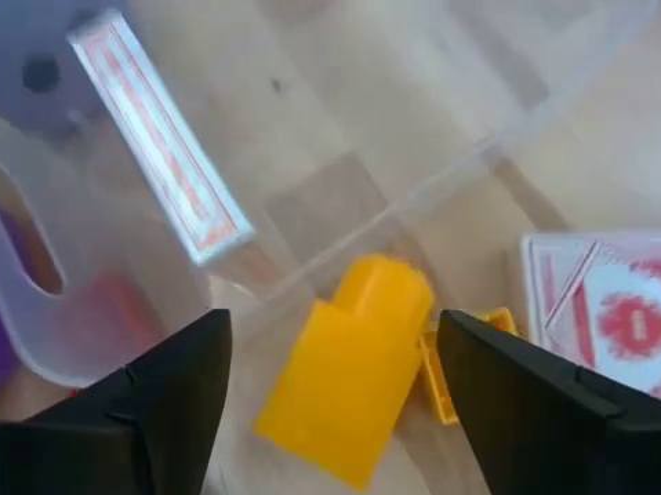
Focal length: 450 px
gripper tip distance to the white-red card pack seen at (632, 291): 11 cm
